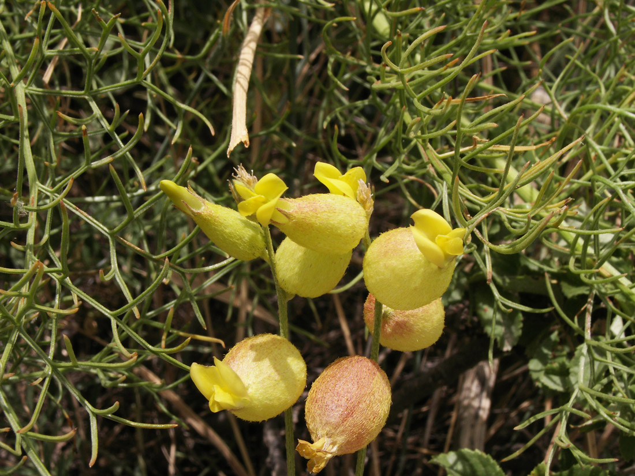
Under 40 cm from the camera, the yellow petal at [220, 386]? Answer in JSON. Answer: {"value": true}
Tell me the distance between the camera and the reddish-tinged pod at [407, 325]. (Unit: centimetres) Answer in JSON. Answer: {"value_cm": 17.9}
Compare pixel [352, 211] with pixel [462, 287]: which one is closer to the camera? Answer in JSON. Answer: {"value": "pixel [352, 211]"}
need distance the reddish-tinged pod at [407, 325] to the yellow petal at [220, 386]
(Unit: centimetres) Answer in JSON. Answer: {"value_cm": 4.3}
